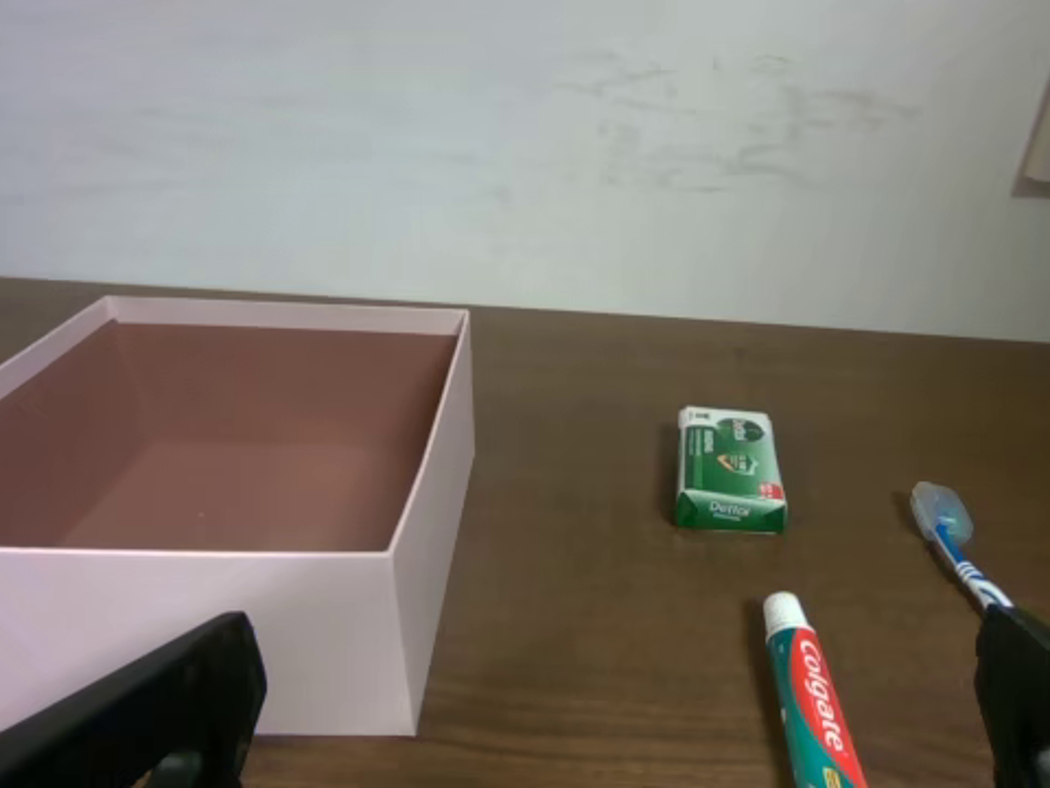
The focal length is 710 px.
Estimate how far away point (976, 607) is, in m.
0.339
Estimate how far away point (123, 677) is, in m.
0.074
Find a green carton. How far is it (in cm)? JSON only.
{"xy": [731, 500], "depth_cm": 36.5}
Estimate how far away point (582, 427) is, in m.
0.460
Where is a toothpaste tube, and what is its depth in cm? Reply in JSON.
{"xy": [814, 723], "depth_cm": 25.8}
